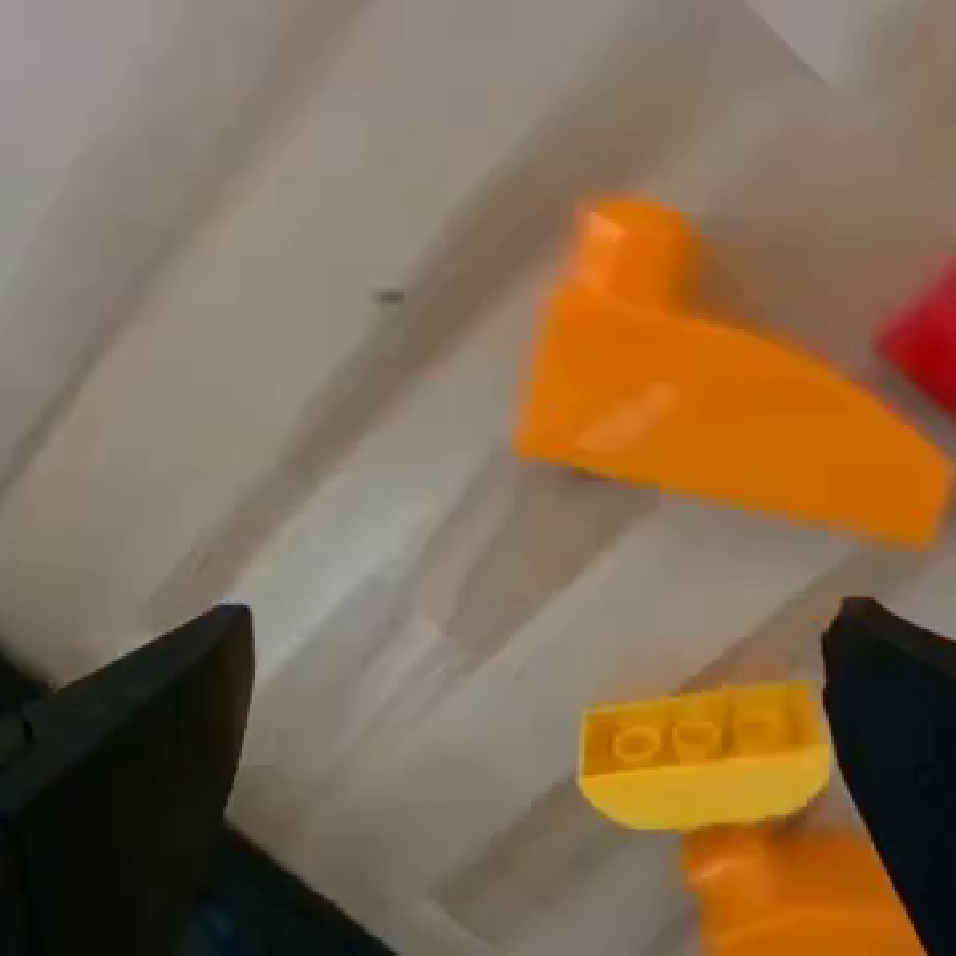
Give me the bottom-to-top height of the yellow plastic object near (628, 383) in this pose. roughly 3.2 centimeters
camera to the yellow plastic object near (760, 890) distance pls roughly 23.7 centimeters
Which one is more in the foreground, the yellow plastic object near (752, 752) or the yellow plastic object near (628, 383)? the yellow plastic object near (628, 383)
